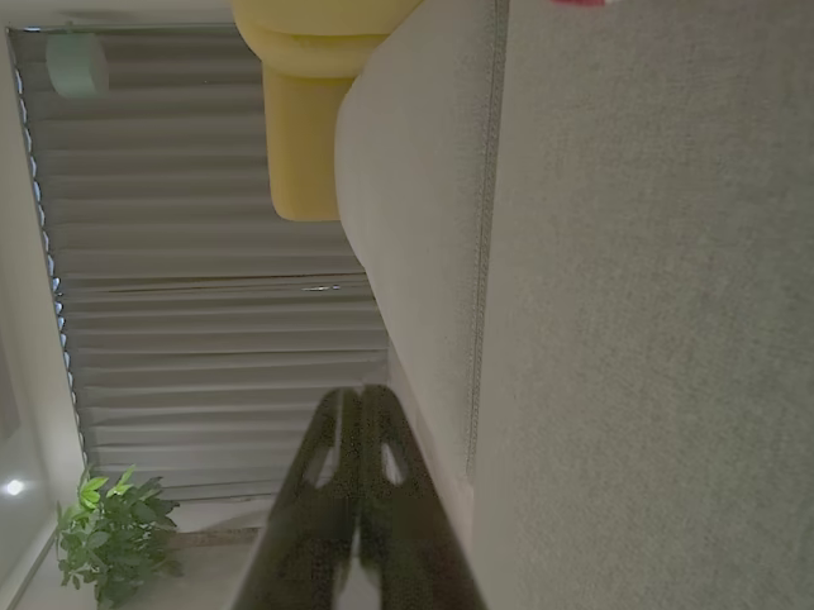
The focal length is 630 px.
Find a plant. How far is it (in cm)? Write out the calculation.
Location: (118, 529)
Edges: (60, 550), (168, 543)
Size in the image = sqrt((168 - 60)**2 + (550 - 543)**2) = 108 px
Physical size ~ 56.8 cm
Depth = focal length * physical size / size in the image = 630 * 56.8 / 108 = 331.3 cm
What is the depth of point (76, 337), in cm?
385.1
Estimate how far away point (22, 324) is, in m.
3.754
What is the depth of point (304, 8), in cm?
108.8
